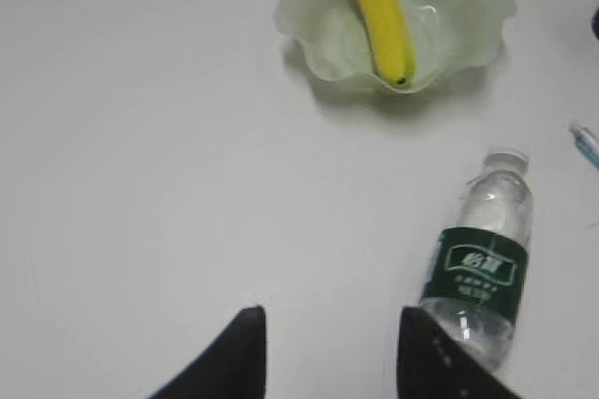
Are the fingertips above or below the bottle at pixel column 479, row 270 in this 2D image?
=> below
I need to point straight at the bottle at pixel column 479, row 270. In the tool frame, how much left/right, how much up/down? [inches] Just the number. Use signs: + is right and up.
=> +4, -3
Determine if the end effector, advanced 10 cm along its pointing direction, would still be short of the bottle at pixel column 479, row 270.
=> yes
